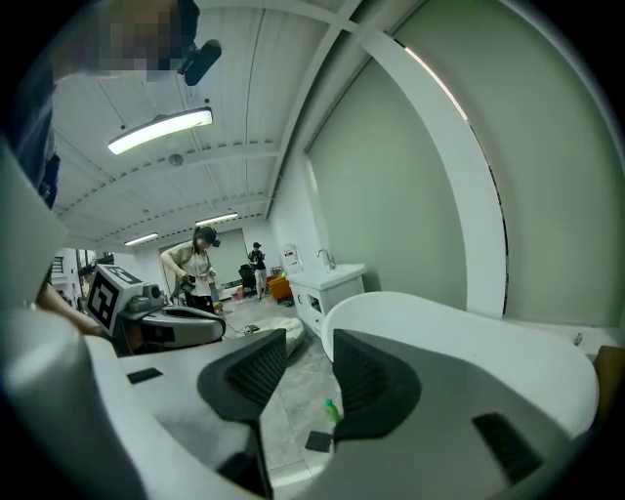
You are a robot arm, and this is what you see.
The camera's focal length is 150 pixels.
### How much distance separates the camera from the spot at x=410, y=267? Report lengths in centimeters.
100 cm

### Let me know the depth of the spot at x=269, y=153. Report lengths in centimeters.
198 cm

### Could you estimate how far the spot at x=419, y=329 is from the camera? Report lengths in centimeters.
72 cm

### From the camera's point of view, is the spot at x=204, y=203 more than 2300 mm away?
yes

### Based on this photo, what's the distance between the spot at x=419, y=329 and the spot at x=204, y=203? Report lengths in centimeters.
445 cm

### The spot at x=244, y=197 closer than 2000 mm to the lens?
no

